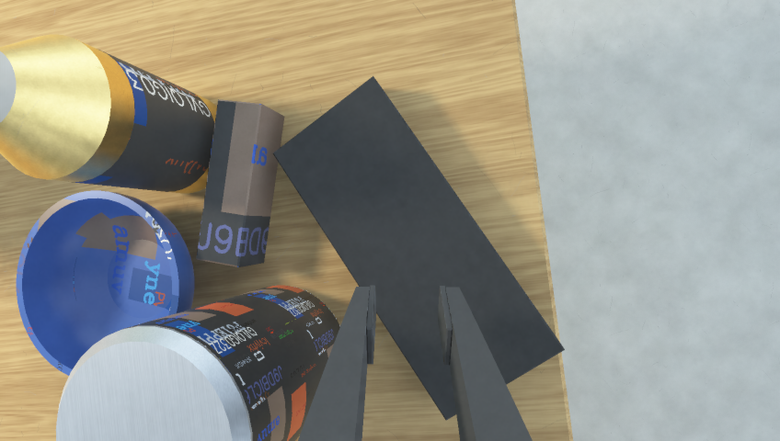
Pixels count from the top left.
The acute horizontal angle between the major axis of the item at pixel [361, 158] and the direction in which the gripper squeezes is 55 degrees.
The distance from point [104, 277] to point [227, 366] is 17.5 centimetres.
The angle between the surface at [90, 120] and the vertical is 34 degrees.
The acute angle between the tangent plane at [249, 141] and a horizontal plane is 1 degree.
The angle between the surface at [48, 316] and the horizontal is 77 degrees.
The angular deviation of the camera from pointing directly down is 12 degrees.
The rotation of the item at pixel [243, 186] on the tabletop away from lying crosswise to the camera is 82 degrees.
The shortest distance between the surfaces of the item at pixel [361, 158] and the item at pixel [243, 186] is 0.6 centimetres.
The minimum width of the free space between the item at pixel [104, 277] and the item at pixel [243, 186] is 0.5 centimetres.
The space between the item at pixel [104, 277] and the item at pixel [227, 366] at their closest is 1.1 centimetres.
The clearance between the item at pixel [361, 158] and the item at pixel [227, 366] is 2.6 centimetres.
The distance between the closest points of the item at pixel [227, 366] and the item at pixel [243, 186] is 1.4 centimetres.
